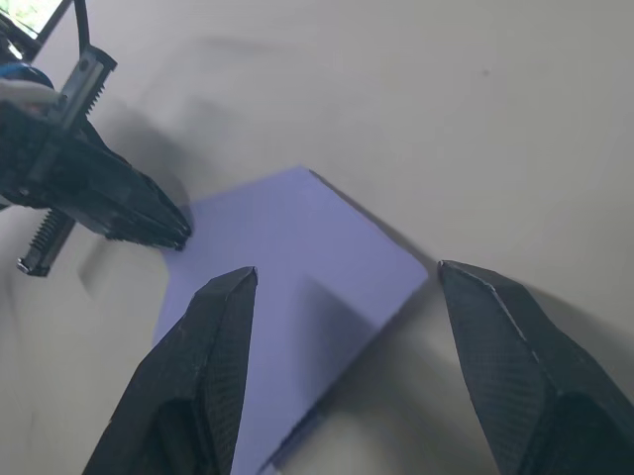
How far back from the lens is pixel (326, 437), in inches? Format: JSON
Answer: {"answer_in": 4}
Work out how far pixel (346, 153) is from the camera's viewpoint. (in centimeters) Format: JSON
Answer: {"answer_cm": 14}
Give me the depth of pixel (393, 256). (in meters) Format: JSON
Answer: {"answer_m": 0.11}
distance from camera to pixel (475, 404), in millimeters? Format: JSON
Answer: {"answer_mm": 83}
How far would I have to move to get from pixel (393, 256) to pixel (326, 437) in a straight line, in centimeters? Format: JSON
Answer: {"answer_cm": 5}
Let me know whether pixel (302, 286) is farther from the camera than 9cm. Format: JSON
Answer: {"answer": true}
